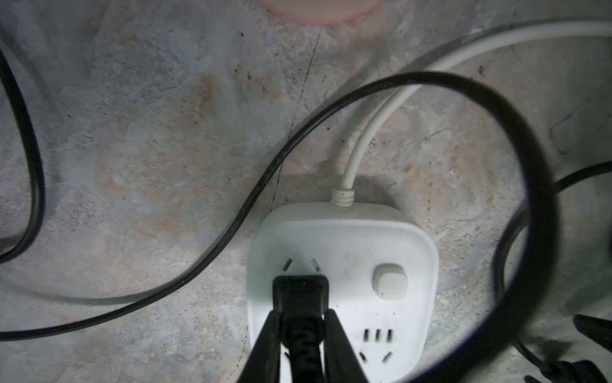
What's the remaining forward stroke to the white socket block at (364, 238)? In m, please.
Counting only the direction the gripper points, the white socket block at (364, 238) is ahead of the jaw tips by 0.019 metres.

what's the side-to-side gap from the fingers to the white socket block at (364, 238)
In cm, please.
To be in line with the white socket block at (364, 238), the fingertips should slide 2.9 centimetres right.

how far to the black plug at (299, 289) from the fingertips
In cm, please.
The separation between the fingertips and the black plug at (299, 289) measures 1.1 centimetres.

